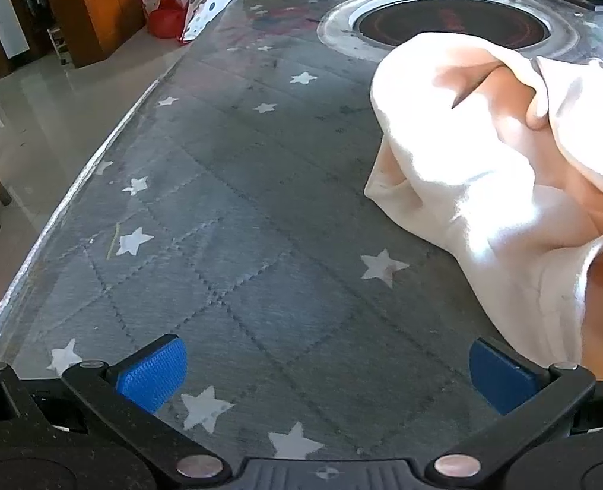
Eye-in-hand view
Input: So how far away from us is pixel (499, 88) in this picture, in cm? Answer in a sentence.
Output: Looking through the camera, pixel (499, 88) is about 27.6 centimetres away.
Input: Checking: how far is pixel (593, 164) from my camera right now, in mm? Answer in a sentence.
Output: The distance between the lens and pixel (593, 164) is 222 millimetres.
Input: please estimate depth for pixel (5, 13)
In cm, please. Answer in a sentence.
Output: Measured from the camera, pixel (5, 13) is 327.4 centimetres away.
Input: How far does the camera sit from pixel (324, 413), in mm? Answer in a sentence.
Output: The distance from the camera to pixel (324, 413) is 175 millimetres.
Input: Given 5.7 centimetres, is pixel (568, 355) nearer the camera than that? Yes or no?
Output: no
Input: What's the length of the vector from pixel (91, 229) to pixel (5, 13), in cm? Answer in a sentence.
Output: The segment joining pixel (91, 229) and pixel (5, 13) has a length of 475.8 centimetres.
